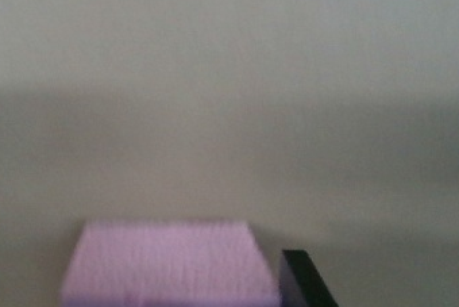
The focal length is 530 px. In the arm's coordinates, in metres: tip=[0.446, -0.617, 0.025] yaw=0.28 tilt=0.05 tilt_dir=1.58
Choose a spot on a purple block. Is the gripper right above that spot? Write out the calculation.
Purple block: pixel (172, 302)
Going straight down, the gripper lands at: (126, 275)
Gap right in the image ~ 0.015 m
Gap up in the image ~ 0.000 m
Image right, in the arm's axes = (cos(yaw), sin(yaw)) = (cos(0.28), sin(0.28)) = (0.961, 0.276)
Image up, in the arm's axes = (-sin(yaw), cos(yaw)) = (-0.276, 0.961)
Move = gap right * image right + gap up * image up = 0.015 * (0.961, 0.276) + 0.000 * (-0.276, 0.961) = (0.014, 0.004) m
Target = tip + move = (0.446, -0.617) + (0.014, 0.004) = (0.460, -0.613) m
Distance to move = sqrt(0.014**2 + 0.004**2) = 0.015 m
Lined up (within 0.02 m)? 0.015 < 0.02, so yes
